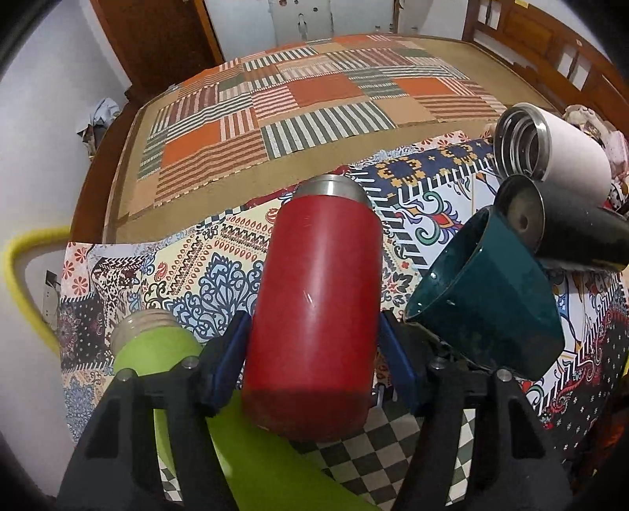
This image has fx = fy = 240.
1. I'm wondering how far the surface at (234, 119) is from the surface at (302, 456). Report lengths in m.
I get 0.677 metres.
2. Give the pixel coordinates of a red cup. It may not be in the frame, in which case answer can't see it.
(315, 299)
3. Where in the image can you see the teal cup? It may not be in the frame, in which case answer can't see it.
(488, 291)
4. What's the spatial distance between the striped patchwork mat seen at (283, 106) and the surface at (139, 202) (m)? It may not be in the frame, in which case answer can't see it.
0.440 metres or so.
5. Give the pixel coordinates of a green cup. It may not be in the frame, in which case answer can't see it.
(157, 346)
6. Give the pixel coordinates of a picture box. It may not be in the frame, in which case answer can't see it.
can't see it
